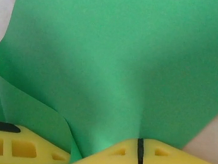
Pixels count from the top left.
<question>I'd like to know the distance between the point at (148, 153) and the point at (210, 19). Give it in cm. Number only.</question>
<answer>4.5</answer>
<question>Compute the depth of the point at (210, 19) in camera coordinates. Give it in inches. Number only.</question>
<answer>2.7</answer>
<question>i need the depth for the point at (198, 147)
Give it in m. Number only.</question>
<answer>0.084</answer>
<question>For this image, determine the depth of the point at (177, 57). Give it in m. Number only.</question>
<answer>0.079</answer>
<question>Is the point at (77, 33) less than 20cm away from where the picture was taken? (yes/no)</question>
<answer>yes</answer>
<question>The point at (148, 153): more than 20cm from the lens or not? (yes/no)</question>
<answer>no</answer>
